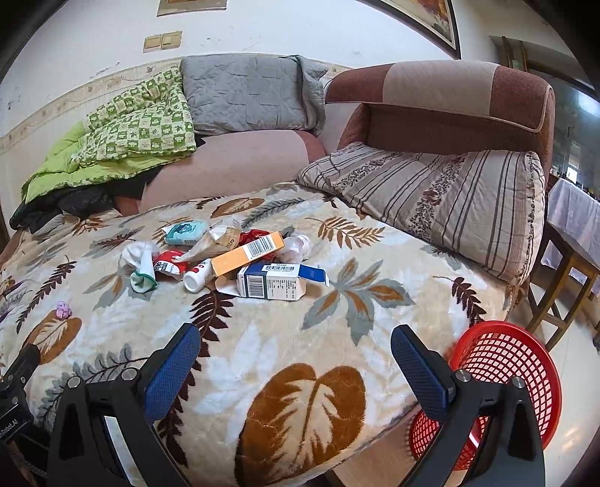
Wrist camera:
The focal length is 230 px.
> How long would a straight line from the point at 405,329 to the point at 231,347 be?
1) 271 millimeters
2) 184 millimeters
2) 184 millimeters
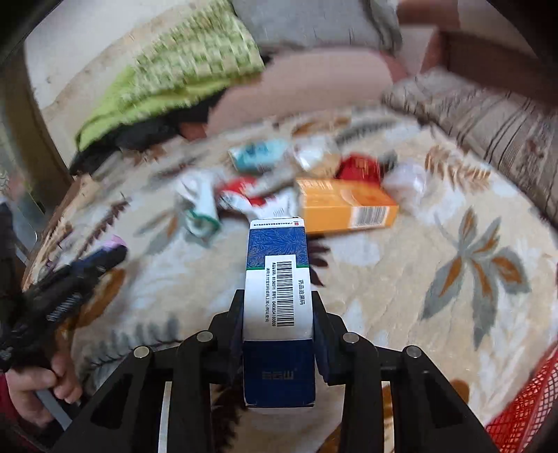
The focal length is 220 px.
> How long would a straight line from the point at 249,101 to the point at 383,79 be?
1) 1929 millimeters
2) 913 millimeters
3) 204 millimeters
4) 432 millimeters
4) 432 millimeters
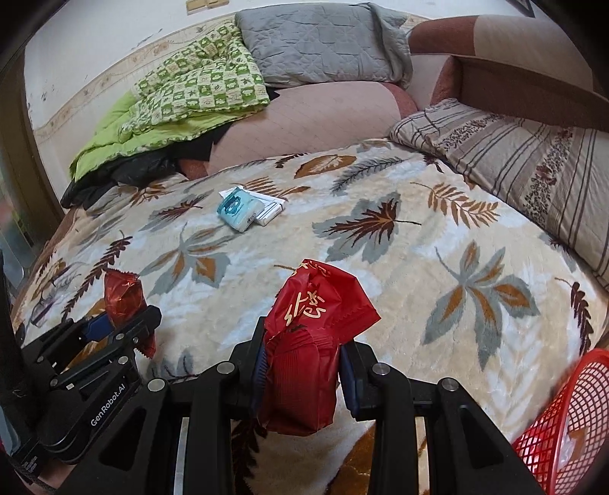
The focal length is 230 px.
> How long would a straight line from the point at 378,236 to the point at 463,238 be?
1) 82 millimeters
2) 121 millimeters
2) 121 millimeters
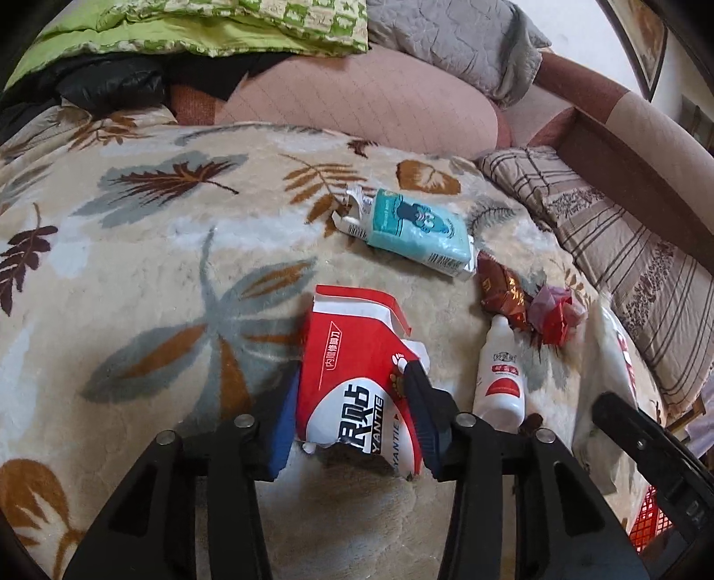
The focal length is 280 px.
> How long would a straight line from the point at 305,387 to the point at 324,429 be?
19 millimeters
